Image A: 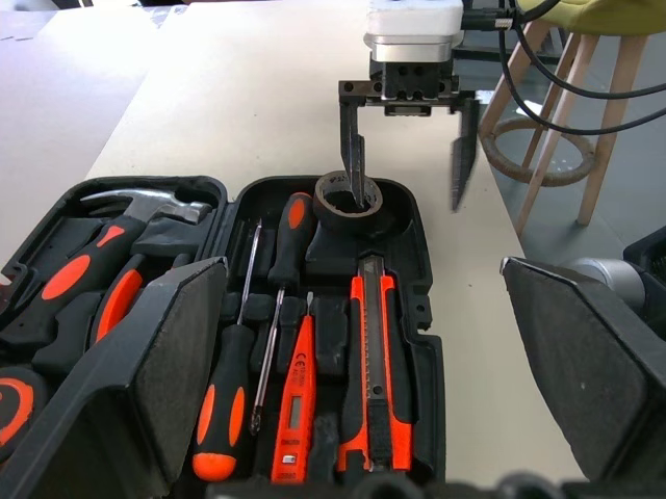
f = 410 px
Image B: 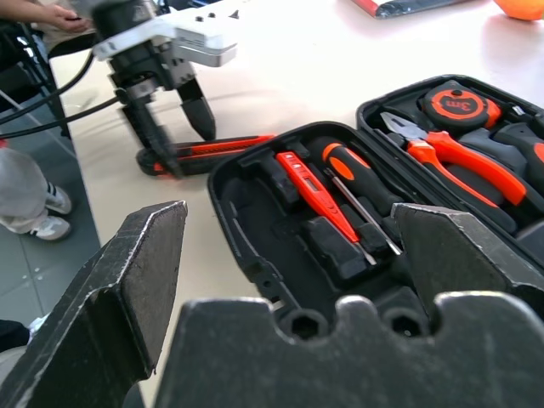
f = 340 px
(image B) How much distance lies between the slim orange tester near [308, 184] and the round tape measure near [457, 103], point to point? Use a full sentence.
The actual distance between the slim orange tester near [308, 184] and the round tape measure near [457, 103] is close to 0.158m.

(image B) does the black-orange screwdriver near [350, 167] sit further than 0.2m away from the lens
Yes

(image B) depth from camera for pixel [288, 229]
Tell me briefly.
The camera sees pixel [288, 229] at a depth of 0.240m.

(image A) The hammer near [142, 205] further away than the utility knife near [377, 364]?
Yes

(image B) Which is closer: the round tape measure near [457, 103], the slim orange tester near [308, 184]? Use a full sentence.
Comparing how far the round tape measure near [457, 103] and the slim orange tester near [308, 184] are from the camera, the nearer is the slim orange tester.

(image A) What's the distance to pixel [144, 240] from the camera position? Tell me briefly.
Along the camera's viewing axis, pixel [144, 240] is 0.293m out.

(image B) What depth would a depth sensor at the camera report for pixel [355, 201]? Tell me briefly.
The distance between the lens and pixel [355, 201] is 0.241m.

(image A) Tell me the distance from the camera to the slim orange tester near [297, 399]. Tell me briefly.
The depth of the slim orange tester near [297, 399] is 0.215m.

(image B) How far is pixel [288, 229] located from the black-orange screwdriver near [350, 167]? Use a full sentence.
The distance from pixel [288, 229] to the black-orange screwdriver near [350, 167] is 0.069m.

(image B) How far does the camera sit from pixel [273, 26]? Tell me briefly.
The range from the camera to pixel [273, 26] is 0.479m.

